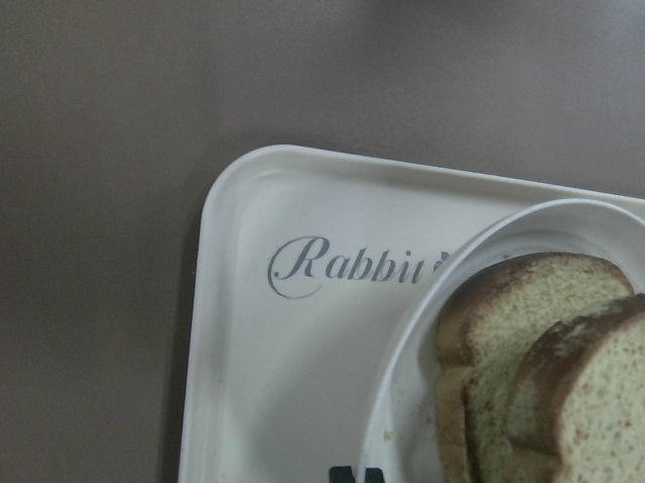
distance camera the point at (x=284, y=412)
Close to 19.7 centimetres.
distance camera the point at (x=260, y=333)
Close to 19.6 centimetres.
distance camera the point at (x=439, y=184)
Close to 22.4 centimetres.
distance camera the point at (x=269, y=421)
Close to 19.5 centimetres.
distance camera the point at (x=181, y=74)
Close to 19.3 centimetres.
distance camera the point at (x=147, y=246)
Close to 18.6 centimetres.
